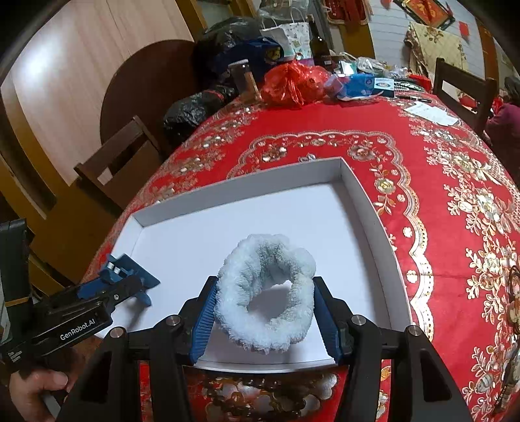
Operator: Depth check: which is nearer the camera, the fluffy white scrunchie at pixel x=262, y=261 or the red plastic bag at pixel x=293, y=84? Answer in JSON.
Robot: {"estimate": "fluffy white scrunchie"}
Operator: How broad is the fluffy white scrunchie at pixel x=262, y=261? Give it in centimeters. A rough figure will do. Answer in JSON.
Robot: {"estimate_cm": 6}
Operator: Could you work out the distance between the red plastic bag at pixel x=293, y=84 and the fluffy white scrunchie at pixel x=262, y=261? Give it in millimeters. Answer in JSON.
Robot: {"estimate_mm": 544}
